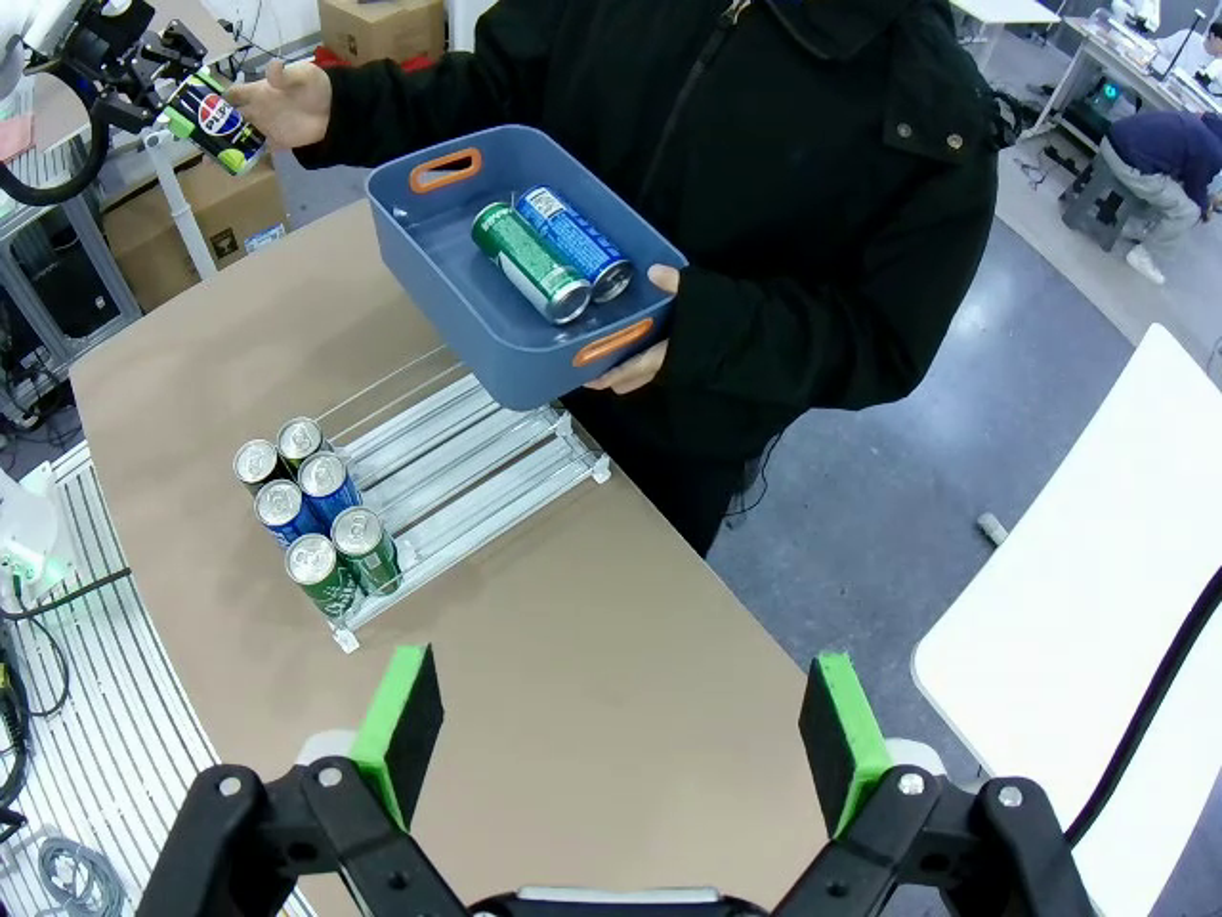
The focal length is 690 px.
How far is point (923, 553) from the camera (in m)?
1.86
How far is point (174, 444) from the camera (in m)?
0.81
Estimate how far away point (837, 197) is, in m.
0.58
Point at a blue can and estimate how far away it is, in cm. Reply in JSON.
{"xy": [575, 237], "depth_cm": 61.5}
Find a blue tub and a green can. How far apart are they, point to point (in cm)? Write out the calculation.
Blue tub: at (527, 362), depth: about 53.4 cm
Green can: at (537, 268), depth: about 60.3 cm
Offset across the image: about 9.9 cm
Depth offset = 60.3 - 53.4 = 6.9 cm
Total distance = sqrt(offset across the image^2 + depth offset^2) = sqrt(9.9^2 + 6.9^2) = 12.1 cm
